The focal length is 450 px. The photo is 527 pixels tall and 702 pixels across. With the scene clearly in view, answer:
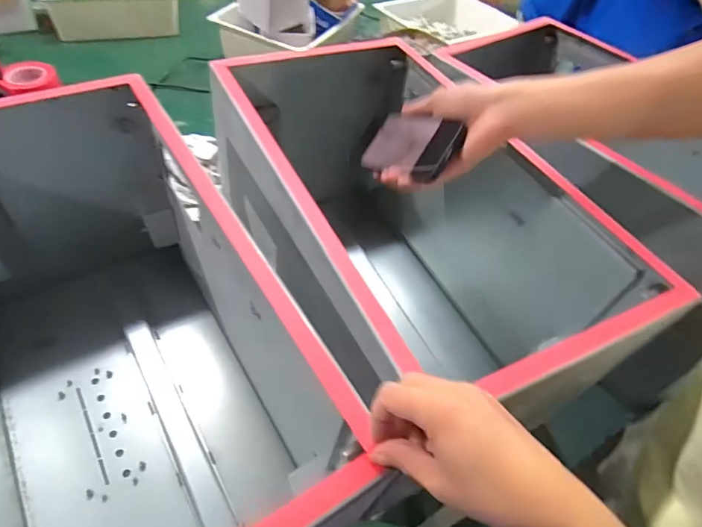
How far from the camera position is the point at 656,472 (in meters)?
0.467

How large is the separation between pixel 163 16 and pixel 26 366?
3.634ft

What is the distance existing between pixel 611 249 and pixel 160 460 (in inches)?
22.78

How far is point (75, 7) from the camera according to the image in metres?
1.179

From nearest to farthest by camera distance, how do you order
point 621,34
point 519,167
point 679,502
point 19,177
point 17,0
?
point 679,502
point 519,167
point 19,177
point 621,34
point 17,0

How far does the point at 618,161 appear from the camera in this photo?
565mm

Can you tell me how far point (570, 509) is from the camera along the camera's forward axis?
0.221 m

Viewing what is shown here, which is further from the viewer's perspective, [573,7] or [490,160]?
[573,7]

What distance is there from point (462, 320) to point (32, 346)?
26.30 inches

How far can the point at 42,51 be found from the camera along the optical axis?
124.1 cm

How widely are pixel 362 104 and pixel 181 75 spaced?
0.657m

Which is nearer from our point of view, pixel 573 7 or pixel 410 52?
pixel 410 52

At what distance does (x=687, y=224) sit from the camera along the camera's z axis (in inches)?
20.85

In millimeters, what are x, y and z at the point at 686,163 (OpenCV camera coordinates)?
(561, -168, 789)

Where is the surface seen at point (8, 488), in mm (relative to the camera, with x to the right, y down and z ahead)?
(-385, 253, 481)

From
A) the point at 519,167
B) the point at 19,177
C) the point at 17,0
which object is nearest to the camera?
the point at 519,167

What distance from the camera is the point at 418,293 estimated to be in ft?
2.650

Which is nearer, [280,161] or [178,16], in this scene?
[280,161]

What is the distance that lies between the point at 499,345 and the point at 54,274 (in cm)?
69.3

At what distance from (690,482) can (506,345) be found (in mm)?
269

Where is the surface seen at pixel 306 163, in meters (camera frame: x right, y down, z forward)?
(-0.075, -0.164, 0.736)

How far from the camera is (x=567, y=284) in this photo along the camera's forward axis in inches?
22.07

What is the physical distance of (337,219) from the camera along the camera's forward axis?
0.785 meters
